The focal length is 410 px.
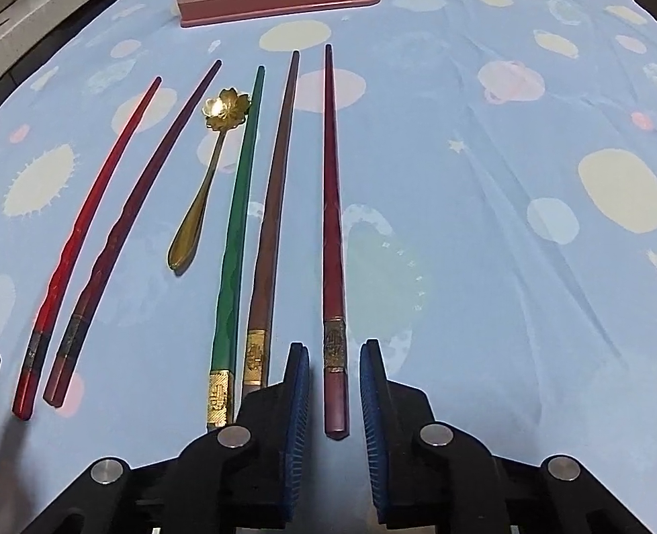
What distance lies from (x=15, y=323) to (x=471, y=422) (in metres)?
0.204

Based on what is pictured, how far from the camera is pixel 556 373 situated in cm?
12.1

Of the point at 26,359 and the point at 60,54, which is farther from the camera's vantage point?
the point at 60,54

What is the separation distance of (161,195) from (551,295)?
180 mm

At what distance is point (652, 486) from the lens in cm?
9.1

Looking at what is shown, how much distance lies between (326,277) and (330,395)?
4.6cm

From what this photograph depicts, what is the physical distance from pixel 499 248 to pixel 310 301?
7.5cm

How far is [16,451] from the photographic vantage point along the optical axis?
12.5cm

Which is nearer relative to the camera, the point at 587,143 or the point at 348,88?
the point at 587,143

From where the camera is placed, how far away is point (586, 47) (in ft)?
0.772

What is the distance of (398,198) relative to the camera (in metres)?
0.172

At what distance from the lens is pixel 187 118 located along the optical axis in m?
0.228

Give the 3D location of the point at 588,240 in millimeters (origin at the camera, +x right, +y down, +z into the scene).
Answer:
(107, -10, 148)

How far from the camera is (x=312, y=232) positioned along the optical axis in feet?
0.550

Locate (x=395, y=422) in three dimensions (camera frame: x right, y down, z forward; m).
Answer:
(0.014, 0.034, 0.086)

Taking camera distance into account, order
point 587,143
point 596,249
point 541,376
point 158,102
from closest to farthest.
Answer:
point 541,376, point 596,249, point 587,143, point 158,102

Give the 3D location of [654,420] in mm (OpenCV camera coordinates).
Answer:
(112, 54, 104)

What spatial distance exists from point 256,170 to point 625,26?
0.357 meters

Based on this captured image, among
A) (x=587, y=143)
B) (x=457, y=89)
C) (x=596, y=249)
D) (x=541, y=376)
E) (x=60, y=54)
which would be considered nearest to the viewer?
(x=541, y=376)

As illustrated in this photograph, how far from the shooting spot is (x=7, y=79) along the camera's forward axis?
357 mm

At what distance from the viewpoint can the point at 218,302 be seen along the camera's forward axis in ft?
0.504

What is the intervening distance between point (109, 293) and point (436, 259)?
0.450 feet

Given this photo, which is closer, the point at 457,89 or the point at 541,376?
the point at 541,376
